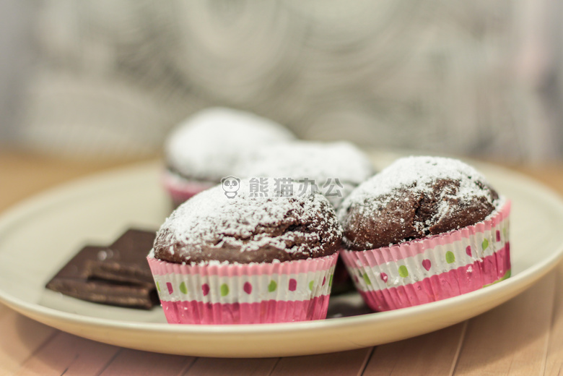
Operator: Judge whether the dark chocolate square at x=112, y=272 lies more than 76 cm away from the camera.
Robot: No.
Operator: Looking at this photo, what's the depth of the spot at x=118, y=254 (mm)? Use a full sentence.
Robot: The spot at x=118, y=254 is at a depth of 336 mm.
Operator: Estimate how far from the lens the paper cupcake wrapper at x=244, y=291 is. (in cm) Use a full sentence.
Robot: The z-distance from the camera to the paper cupcake wrapper at x=244, y=291 is 27.0 cm.
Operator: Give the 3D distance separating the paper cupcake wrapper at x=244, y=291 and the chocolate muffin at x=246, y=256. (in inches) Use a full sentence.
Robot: The straight-line distance between the paper cupcake wrapper at x=244, y=291 and the chocolate muffin at x=246, y=256 is 0.5 in.
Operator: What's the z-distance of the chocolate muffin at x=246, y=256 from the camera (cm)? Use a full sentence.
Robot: The camera sees the chocolate muffin at x=246, y=256 at a depth of 27.0 cm.
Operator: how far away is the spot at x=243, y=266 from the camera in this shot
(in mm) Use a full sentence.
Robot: Measured from the camera, the spot at x=243, y=266 is 268 mm away.
